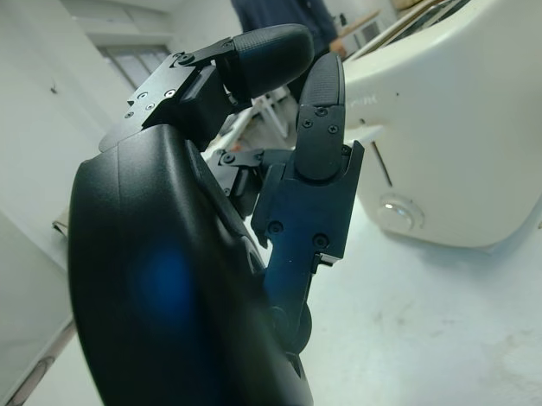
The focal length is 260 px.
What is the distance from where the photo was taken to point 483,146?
0.155 m

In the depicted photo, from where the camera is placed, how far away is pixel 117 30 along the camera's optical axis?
228.8 centimetres

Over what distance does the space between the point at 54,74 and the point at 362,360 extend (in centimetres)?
226.4

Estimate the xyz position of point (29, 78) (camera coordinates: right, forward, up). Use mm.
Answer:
(-1452, 1458, 751)

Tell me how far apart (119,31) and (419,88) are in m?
3.038

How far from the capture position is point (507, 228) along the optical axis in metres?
0.184

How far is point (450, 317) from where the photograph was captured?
0.181 metres

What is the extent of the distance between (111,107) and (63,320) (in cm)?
150.5

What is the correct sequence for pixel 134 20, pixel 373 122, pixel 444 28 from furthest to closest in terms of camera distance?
pixel 134 20
pixel 373 122
pixel 444 28

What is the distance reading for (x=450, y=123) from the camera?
15.0 cm

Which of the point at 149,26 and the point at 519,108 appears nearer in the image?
the point at 519,108

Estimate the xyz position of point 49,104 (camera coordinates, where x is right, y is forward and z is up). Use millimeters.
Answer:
(-1372, 1526, 608)

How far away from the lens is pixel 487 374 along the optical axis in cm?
14.7

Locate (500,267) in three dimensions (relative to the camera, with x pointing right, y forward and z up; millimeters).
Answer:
(165, 186, -46)

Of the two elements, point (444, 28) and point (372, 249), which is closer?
point (444, 28)

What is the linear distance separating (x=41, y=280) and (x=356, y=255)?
5.351ft

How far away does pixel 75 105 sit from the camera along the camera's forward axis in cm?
167.9

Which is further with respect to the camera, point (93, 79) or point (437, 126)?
point (93, 79)

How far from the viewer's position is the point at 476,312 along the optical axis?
174 mm

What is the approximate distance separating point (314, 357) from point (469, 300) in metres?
0.122

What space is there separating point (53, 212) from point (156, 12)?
272.9cm

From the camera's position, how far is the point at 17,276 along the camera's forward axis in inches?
46.53

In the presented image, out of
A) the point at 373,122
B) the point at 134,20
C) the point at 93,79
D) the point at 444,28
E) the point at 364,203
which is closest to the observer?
the point at 444,28
